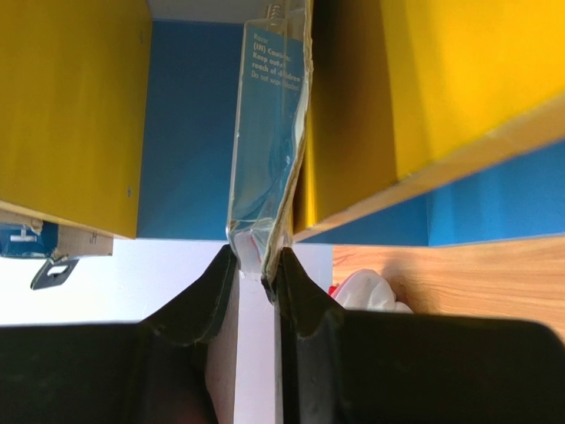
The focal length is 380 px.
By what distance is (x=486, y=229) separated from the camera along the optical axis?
0.268m

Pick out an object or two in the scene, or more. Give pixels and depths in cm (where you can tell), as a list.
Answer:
- pale razor pack (267, 151)
- shelf (15, 106): 12.7 cm

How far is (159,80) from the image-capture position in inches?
12.57

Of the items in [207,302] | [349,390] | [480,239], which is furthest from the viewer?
[480,239]

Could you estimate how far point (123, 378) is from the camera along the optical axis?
3.2 cm

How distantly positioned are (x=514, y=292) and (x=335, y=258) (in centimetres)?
43.1

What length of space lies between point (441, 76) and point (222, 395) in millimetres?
80

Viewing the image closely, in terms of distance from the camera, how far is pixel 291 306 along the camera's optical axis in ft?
0.292

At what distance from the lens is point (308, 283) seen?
0.107 meters

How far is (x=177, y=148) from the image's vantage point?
0.316 meters

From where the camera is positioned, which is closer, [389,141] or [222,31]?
[389,141]

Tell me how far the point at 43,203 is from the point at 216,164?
0.175 metres

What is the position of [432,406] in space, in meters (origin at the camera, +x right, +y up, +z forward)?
(0.012, -0.015, 0.031)

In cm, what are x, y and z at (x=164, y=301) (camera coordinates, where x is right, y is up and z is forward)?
(-22.4, -17.0, 70.4)

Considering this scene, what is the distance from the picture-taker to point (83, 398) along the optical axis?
2.9cm

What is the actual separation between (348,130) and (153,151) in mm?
220

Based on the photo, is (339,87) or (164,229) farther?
(164,229)

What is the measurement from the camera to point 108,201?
0.771 feet
